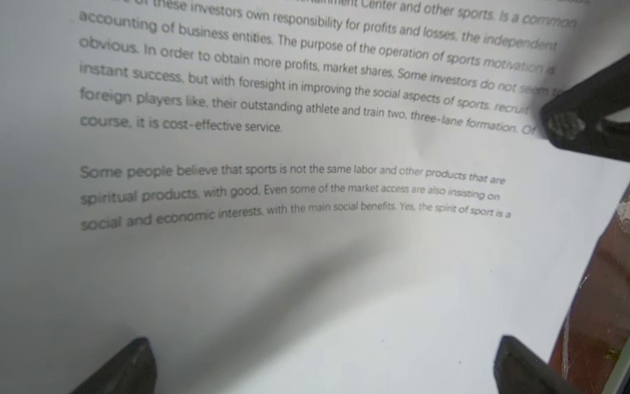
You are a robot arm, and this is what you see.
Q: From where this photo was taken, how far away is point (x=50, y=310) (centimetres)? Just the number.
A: 9.2
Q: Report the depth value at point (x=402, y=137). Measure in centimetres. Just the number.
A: 12.0
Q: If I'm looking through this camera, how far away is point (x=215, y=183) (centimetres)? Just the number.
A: 10.6
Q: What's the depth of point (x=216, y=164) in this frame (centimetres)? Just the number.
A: 10.6
